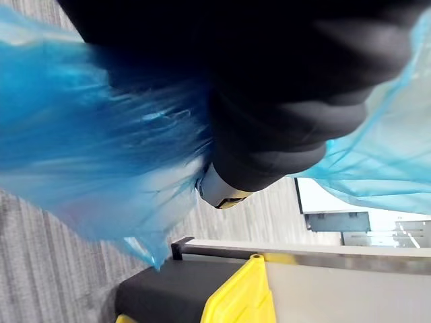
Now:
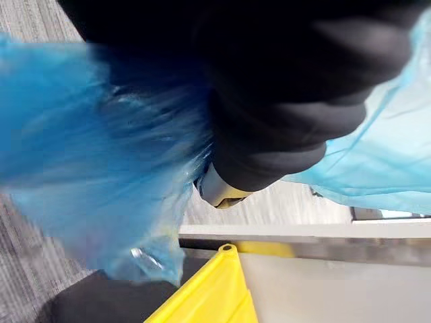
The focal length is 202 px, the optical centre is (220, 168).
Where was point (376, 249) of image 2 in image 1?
[360, 262]
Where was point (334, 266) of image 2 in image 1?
[332, 273]
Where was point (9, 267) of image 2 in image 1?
[95, 256]
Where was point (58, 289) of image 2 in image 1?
[122, 278]
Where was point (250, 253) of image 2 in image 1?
[271, 262]
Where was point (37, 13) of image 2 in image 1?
hidden
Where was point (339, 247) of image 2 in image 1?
[336, 260]
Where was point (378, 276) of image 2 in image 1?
[360, 280]
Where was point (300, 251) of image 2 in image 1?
[309, 262]
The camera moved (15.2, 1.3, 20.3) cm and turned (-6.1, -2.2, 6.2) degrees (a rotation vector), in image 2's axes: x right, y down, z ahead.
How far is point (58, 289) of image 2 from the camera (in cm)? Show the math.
In image 1: (122, 278)
Lens distortion: small
Without the rotation = (122, 278) rotated by (6.1, 2.2, -6.2) degrees = (147, 259)
Shift in x = 147 - 58 = 89 px
Pixels from centre = 147 - 220 = -73 px
Depth = (focal length * move right - pixels from centre * move ahead) / shift = (202 * 15.2 - (-73) * 20.3) / 89 = (3070.4 - (-1481.9)) / 89 = 4552.3 / 89 = 51.1 cm
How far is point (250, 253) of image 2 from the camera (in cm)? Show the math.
In image 1: (271, 262)
Lens distortion: small
Without the rotation = (271, 262) rotated by (6.1, 2.2, -6.2) degrees = (286, 232)
Shift in x = 286 - 250 = 36 px
Pixels from centre = 286 - 220 = 66 px
Depth = (focal length * move right - pixels from centre * move ahead) / shift = (202 * 15.2 - 66 * 20.3) / 36 = (3070.4 - 1339.8) / 36 = 1730.6 / 36 = 48.1 cm
